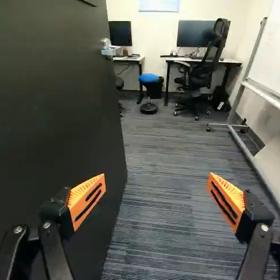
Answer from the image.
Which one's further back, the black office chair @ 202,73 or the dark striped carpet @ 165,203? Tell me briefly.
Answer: The black office chair is the more distant one.
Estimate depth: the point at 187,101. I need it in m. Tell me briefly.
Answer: Approximately 2.69 metres.
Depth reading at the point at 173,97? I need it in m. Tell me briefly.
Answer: It's 3.09 metres away.
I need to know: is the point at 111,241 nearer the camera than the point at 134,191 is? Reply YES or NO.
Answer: YES
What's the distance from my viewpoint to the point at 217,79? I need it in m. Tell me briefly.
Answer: Roughly 2.72 metres.
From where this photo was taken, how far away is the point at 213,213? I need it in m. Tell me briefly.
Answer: Around 0.98 metres.
